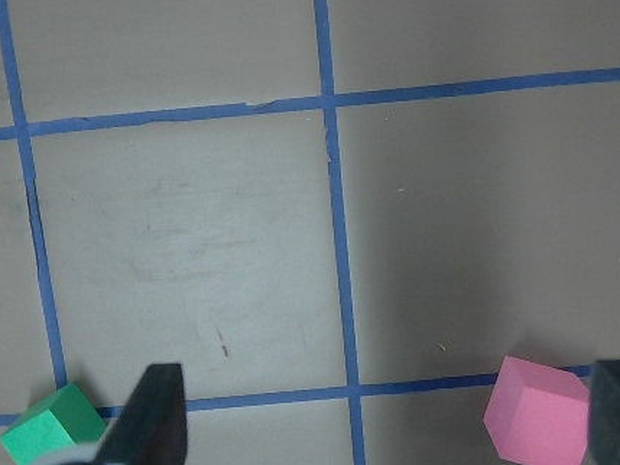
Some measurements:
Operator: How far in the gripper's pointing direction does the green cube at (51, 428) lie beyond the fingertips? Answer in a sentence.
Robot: The along-axis distance from the fingertips to the green cube at (51, 428) works out to 31.3 centimetres.
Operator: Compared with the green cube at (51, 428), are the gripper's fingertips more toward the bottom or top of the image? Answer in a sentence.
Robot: The gripper's fingertips are closer to the top edge than the green cube at (51, 428).
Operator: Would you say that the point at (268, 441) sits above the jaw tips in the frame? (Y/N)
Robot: N.
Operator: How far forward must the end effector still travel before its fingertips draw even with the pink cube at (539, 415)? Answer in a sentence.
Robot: To be level with the pink cube at (539, 415), the gripper must still advance 30.6 centimetres.
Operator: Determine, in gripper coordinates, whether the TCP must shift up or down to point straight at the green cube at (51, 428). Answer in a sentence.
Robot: In the gripper frame, pointing straight at the green cube at (51, 428) requires the gripper to move down.
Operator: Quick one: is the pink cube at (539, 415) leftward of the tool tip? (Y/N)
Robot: N
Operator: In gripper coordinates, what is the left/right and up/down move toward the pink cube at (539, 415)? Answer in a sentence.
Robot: The sideways and vertical offset from the gripper's axis to the pink cube at (539, 415) is 12.8 centimetres to the right and 17.7 centimetres down.
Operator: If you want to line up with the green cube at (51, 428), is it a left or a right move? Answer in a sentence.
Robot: The lateral correction needed for the green cube at (51, 428) is to the left.
